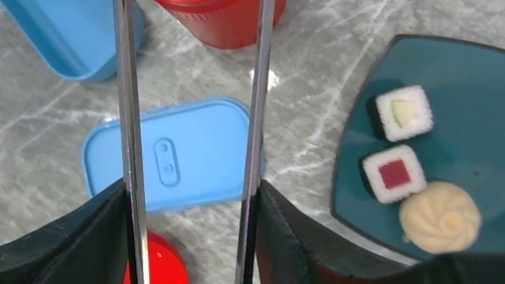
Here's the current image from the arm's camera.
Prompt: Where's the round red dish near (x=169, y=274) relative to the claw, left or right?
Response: left

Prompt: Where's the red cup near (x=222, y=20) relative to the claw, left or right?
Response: right

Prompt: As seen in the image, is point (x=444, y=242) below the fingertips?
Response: yes

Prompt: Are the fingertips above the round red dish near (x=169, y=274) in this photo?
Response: yes

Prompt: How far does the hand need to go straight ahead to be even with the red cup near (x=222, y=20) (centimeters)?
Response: 16.1

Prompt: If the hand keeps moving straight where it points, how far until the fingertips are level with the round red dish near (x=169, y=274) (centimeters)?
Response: 6.0

